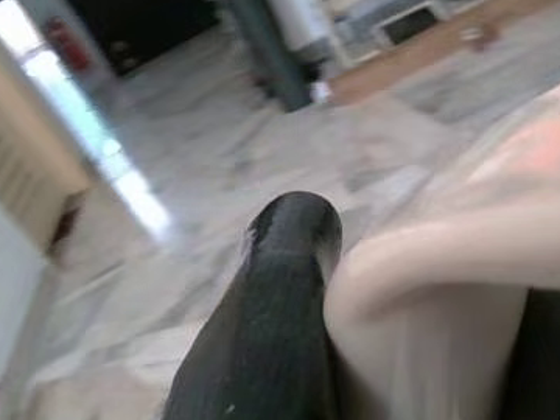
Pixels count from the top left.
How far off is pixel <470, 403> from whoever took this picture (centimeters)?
About 7cm
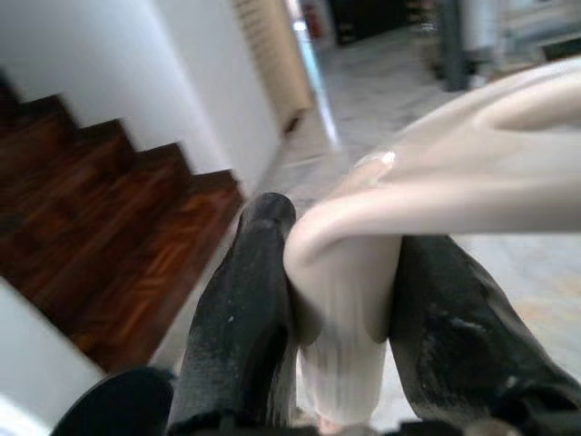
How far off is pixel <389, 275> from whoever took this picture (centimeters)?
About 7cm
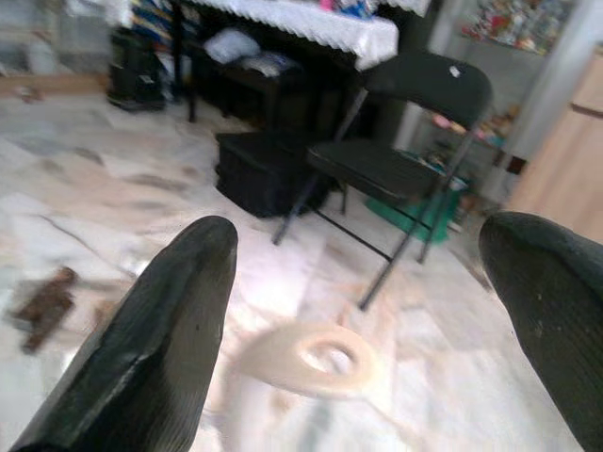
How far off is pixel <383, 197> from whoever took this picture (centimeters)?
About 105cm
